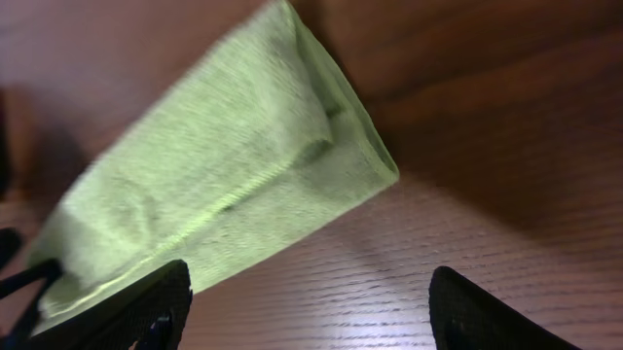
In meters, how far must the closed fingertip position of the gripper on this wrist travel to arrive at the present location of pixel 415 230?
0.072

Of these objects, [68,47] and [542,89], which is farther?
[68,47]

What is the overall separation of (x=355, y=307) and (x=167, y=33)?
8.42 inches

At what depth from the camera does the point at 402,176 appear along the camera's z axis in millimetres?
148

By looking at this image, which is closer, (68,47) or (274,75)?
(274,75)

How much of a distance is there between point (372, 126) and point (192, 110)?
0.341 ft

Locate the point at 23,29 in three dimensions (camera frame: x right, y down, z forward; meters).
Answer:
(-0.279, -0.141, 0.308)

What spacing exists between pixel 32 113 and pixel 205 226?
0.827ft

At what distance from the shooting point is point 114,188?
209 mm

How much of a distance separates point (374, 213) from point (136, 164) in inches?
5.95

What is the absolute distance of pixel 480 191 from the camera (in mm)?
134

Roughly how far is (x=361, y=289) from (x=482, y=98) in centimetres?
10.4

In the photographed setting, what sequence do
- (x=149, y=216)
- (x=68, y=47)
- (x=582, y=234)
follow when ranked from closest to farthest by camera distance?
(x=582, y=234) < (x=149, y=216) < (x=68, y=47)

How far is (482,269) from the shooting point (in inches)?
5.27

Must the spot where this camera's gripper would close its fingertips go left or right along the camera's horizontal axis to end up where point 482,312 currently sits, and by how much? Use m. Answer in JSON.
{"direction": "right", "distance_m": 0.038}

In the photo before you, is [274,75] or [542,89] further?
[274,75]

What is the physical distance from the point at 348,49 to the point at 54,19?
0.290m

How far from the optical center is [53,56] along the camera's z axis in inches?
11.21

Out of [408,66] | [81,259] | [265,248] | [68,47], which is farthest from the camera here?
[68,47]

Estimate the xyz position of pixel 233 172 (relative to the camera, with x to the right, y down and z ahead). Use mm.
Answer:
(-42, 0, 174)

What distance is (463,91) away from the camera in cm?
13.7

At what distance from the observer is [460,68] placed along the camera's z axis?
0.451 ft

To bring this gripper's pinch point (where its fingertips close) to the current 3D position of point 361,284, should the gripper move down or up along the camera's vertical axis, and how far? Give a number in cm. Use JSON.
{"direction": "down", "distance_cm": 2.0}

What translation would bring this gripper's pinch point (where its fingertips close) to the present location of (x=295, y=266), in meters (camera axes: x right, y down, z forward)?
(-0.007, 0.017, 0.079)

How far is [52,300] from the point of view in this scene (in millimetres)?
248

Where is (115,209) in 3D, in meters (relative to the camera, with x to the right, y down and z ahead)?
(-0.129, 0.024, 0.210)

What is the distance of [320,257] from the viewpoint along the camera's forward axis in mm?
167
